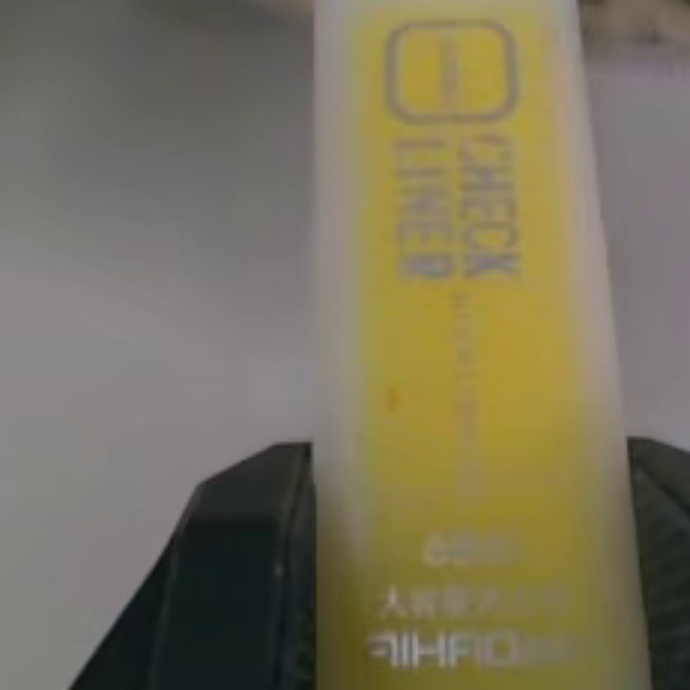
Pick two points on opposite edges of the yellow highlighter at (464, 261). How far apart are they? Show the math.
True span ≈ 2.4 cm
Opposite edges: (318, 264), (605, 260)
Span in the image = √((605 - 318)² + (264 - 260)²) = 287 px
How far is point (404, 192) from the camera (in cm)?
9.9
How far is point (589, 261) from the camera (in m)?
0.098
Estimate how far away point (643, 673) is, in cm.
8.3
